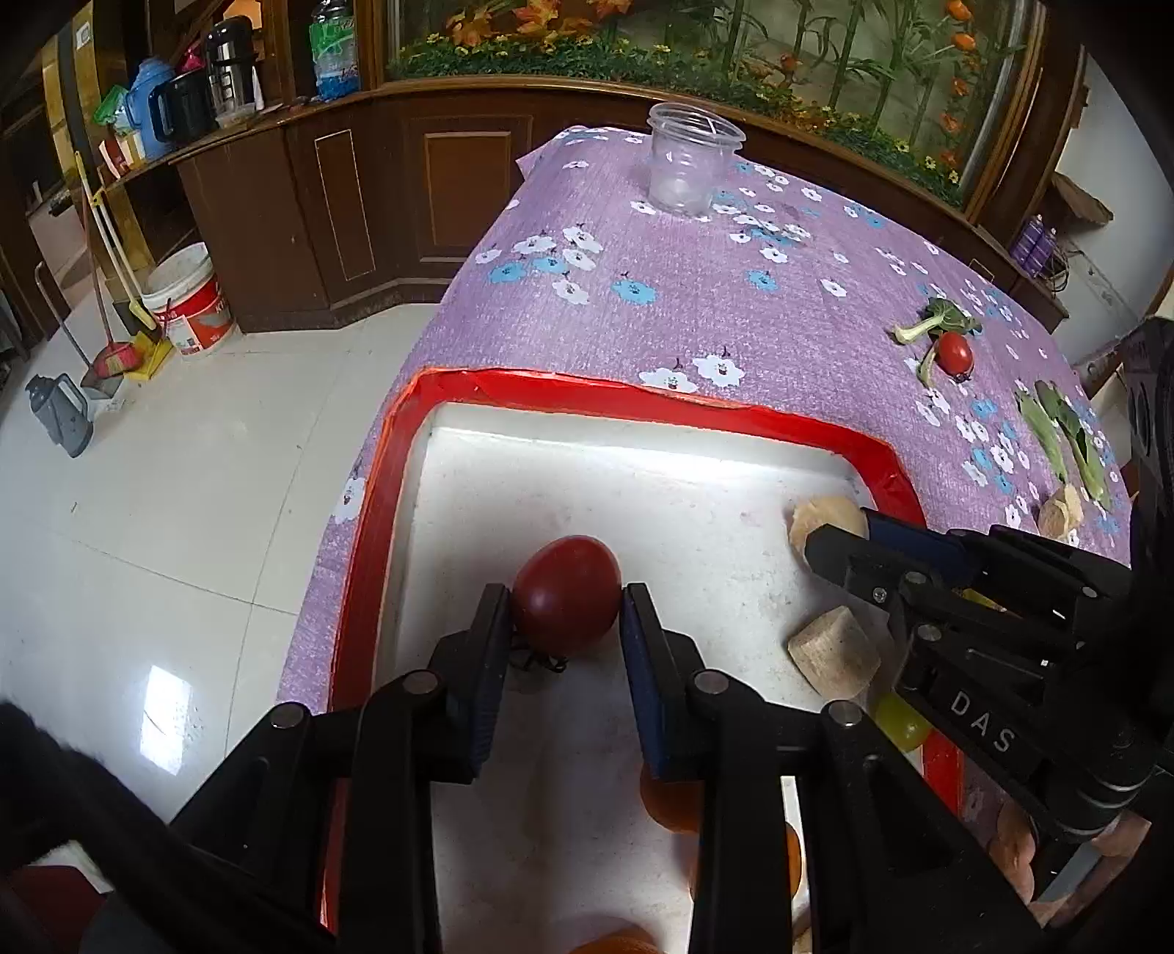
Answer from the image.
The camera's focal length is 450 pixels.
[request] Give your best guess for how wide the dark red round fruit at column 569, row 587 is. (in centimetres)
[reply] 2.8 cm.
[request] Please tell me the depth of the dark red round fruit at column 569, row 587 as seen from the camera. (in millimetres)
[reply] 109 mm.
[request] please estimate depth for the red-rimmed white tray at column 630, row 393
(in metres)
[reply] 0.150 m.
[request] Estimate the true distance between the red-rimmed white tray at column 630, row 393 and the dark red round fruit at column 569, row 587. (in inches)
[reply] 2.8 in.
